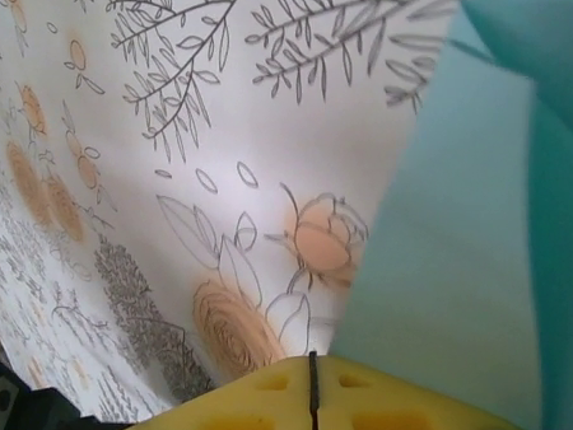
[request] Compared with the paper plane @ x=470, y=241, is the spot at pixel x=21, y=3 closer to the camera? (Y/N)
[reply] N.
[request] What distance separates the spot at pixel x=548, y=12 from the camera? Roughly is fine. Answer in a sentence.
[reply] It's about 5 cm away.
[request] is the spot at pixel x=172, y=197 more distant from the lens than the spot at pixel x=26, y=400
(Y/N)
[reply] N.
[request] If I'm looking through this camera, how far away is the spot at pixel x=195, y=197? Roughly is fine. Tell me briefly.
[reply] Close to 12 cm.
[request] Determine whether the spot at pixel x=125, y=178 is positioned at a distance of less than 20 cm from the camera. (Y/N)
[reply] Y.
